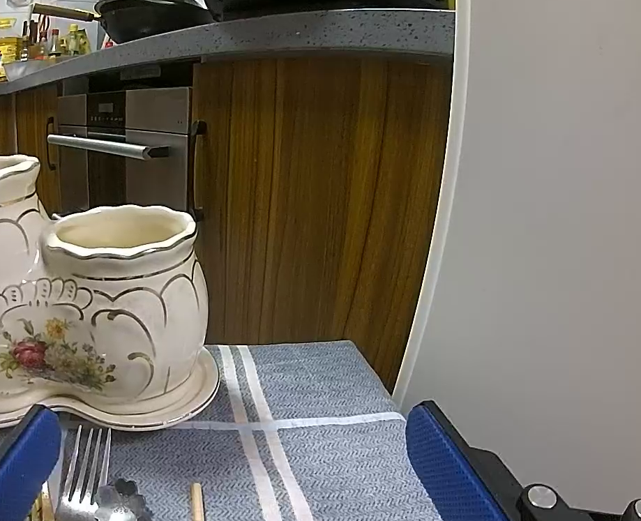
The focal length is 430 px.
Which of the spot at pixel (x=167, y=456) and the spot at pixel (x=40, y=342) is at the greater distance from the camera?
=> The spot at pixel (x=167, y=456)
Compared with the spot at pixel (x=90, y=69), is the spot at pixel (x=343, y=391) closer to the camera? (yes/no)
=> Yes
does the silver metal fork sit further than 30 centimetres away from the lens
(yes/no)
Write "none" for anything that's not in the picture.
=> No
